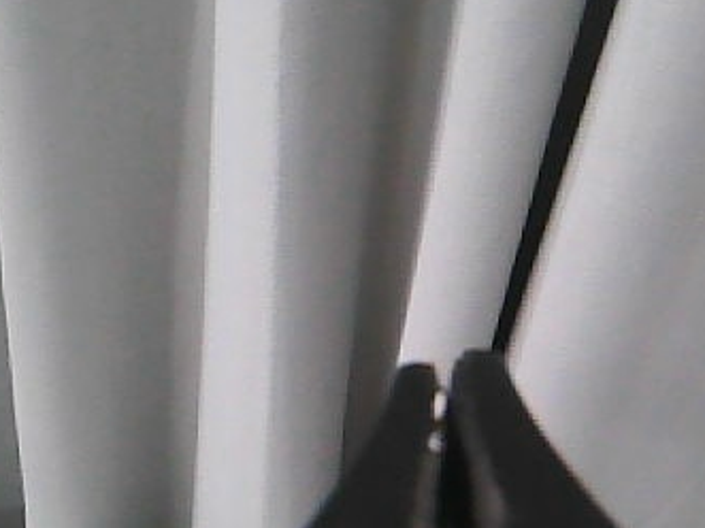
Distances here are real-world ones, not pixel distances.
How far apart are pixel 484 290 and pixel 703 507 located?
16.8cm

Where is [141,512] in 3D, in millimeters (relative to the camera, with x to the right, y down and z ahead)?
(-121, 142, 644)

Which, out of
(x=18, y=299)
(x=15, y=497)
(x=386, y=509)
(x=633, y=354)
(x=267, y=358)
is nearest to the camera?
(x=386, y=509)

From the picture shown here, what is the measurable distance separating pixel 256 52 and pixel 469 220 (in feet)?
0.336

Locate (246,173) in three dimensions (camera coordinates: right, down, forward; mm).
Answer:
(-44, -37, 433)

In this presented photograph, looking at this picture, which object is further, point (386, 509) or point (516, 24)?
point (516, 24)

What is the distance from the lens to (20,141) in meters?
0.479

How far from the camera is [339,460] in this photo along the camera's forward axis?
0.543 m

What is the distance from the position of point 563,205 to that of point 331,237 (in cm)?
10.8

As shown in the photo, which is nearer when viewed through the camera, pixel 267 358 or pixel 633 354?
pixel 633 354

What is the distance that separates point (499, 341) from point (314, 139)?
11.7cm

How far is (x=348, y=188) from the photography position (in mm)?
438

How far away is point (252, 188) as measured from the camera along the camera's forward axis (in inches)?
17.01

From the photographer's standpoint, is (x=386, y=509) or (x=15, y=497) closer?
(x=386, y=509)

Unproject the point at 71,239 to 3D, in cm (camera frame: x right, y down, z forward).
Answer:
(-13.4, -1.3, 52.0)

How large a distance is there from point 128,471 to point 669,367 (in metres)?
0.327

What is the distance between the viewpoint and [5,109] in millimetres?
467

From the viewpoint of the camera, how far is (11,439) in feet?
2.229

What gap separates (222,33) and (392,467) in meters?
0.345

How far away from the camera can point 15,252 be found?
0.516m

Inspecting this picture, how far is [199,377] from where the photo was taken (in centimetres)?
59.2

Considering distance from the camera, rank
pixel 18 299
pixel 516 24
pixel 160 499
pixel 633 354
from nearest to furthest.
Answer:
pixel 516 24
pixel 633 354
pixel 18 299
pixel 160 499

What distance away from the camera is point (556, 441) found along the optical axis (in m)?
0.444
